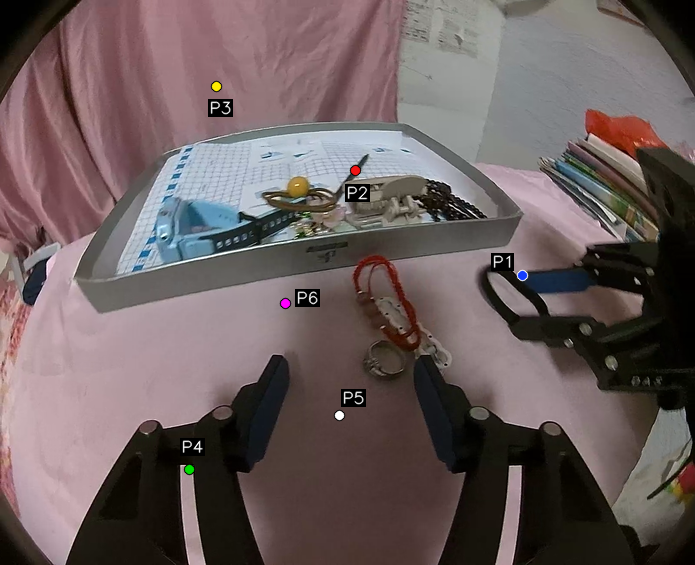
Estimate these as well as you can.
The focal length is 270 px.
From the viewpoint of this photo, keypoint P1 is eighteen centimetres away.
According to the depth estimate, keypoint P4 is nine centimetres from the camera.
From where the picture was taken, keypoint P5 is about eleven centimetres away.
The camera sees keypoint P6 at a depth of fifteen centimetres.
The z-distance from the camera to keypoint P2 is twenty-six centimetres.
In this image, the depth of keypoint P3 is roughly forty-seven centimetres.
